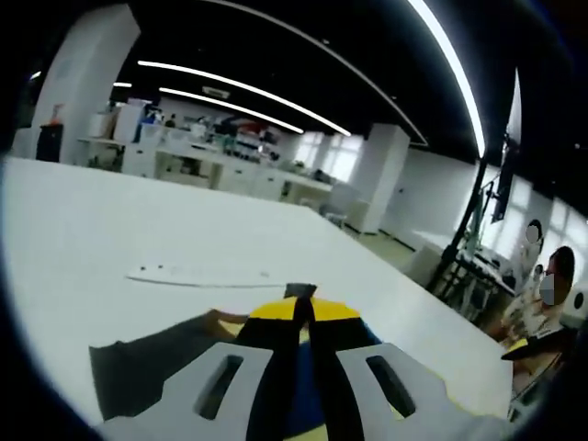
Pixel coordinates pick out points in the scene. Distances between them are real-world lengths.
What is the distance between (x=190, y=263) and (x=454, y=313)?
0.68 m

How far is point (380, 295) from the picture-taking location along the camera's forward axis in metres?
0.41

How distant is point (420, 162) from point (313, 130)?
3338 millimetres

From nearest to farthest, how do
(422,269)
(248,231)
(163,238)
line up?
(163,238) → (248,231) → (422,269)

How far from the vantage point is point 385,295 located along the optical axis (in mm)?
419

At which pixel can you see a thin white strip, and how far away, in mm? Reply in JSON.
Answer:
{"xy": [197, 275], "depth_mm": 282}

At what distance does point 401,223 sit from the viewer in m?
4.43

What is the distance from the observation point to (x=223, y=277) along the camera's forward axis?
0.999 feet

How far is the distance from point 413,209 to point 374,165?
145.2 cm

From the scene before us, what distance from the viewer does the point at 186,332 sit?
172 mm

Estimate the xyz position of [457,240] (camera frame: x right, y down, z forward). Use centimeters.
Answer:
(62.1, 9.6, 59.0)

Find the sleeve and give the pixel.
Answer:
(152, 358)

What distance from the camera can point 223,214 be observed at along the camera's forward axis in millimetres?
577

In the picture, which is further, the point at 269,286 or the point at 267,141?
the point at 267,141

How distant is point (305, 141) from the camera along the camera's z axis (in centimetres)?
566.5

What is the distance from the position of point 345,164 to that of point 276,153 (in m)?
2.00

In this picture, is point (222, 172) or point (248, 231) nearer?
point (248, 231)

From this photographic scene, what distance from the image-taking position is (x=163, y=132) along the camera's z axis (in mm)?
1538

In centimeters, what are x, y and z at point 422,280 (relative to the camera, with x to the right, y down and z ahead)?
(129.1, 69.3, 172.9)
